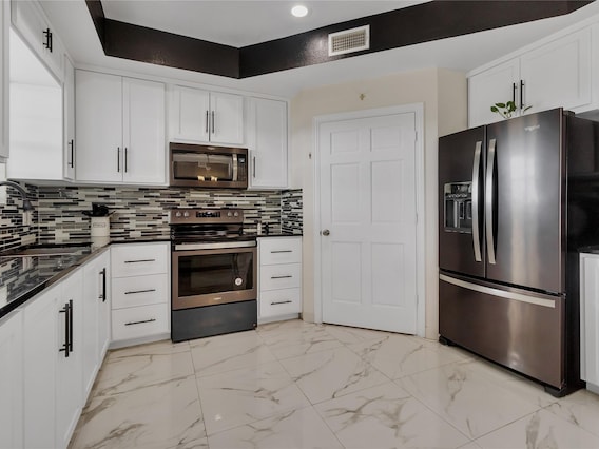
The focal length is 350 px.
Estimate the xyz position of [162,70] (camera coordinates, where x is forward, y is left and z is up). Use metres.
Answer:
(2.94, 1.14, 1.29)

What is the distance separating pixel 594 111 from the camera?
221 centimetres

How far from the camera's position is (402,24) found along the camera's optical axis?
254 centimetres

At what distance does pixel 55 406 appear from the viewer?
1.39 meters

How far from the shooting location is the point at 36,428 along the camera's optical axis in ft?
3.91

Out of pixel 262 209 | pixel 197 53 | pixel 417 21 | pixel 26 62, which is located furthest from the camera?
pixel 262 209

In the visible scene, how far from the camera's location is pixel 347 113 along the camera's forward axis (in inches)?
129

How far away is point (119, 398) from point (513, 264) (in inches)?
102

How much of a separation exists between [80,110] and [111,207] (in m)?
0.88

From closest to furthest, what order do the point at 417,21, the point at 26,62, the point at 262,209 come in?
1. the point at 26,62
2. the point at 417,21
3. the point at 262,209

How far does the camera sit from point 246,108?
347 cm

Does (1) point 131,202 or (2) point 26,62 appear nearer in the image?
(2) point 26,62

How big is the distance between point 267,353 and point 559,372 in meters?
1.93

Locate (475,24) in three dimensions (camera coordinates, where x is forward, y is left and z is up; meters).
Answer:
(2.34, -1.19, 1.35)

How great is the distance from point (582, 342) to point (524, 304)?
14.4 inches

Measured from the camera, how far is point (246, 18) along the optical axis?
2.65 meters

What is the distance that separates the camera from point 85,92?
2840mm

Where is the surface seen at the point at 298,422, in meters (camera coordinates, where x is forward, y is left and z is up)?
(1.86, 0.00, -1.06)

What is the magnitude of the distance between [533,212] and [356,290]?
1.61 m

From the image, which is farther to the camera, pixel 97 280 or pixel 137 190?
pixel 137 190

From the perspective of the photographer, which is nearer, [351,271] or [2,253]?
[2,253]

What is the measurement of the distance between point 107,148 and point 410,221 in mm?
2653

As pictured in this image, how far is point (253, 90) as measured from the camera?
3.43 metres
